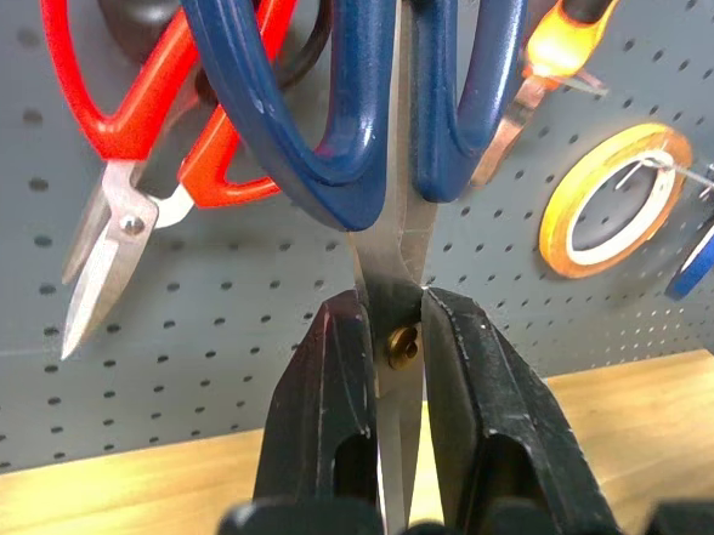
**Work out how far the dark blue-handled scissors at (x=390, y=107) is from pixel (x=205, y=282). Measure in cm. Digits only.**
16.1

**Quick one: pixel (x=199, y=273) nearer the lens than pixel (x=287, y=371)?**
No.

**So how far away from us is the dark blue-handled scissors at (x=390, y=107) in this picture in cm? Digits only.**
8.3

**how far away is pixel (x=199, y=273) from pixel (x=183, y=414)
Measure in cm. Digits only.**
11.0

**Checking: how far is pixel (x=673, y=204) from my camera right now in cm? Digits only.**
30.0

**From where the camera is, is pixel (x=581, y=37) the more distant one compared to pixel (x=0, y=477)?**
No.

**Along the viewing direction, how far away is pixel (x=183, y=414) in cm? Digits only.**
28.1

